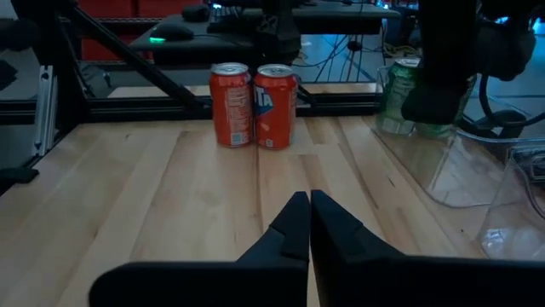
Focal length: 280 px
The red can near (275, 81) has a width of 6.2 centimetres.
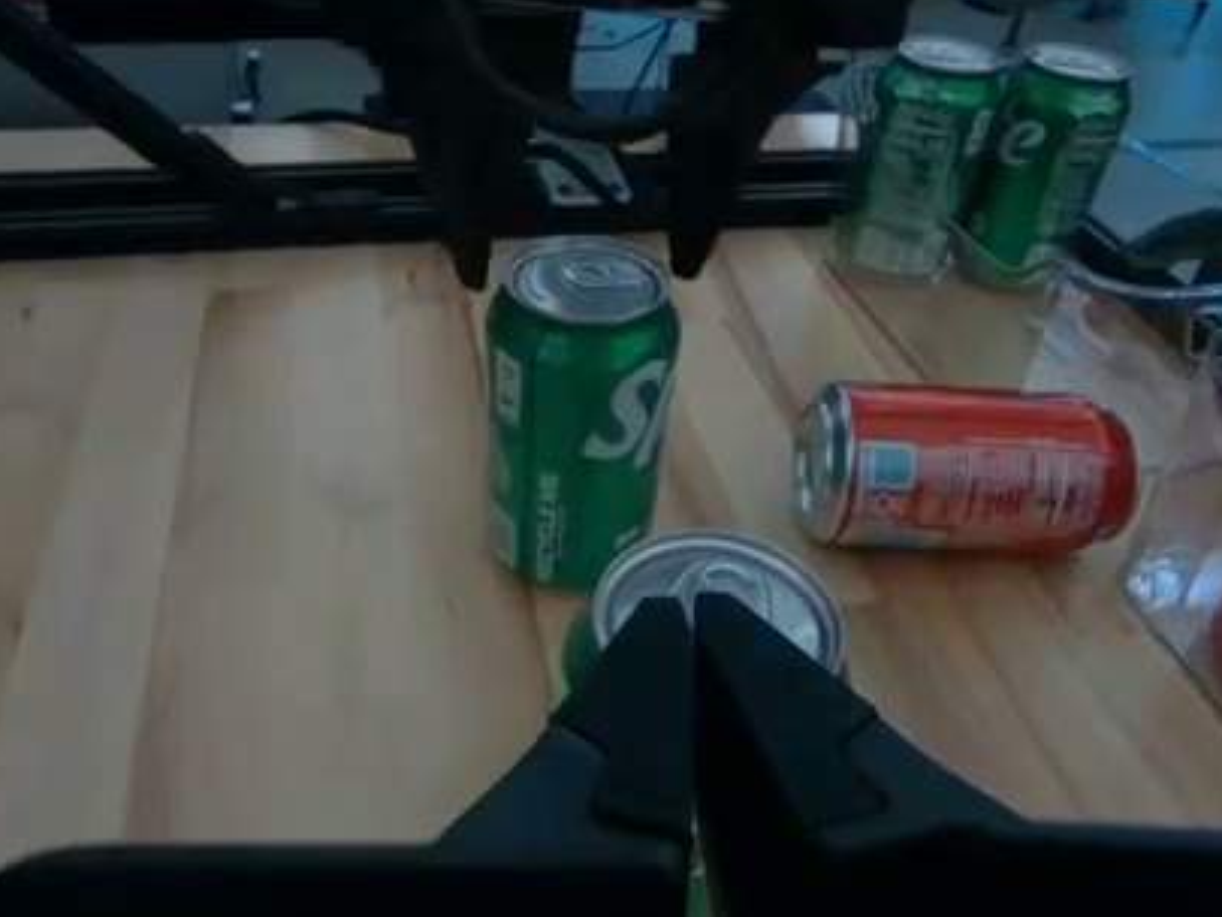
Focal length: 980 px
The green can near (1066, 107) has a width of 5.9 centimetres.
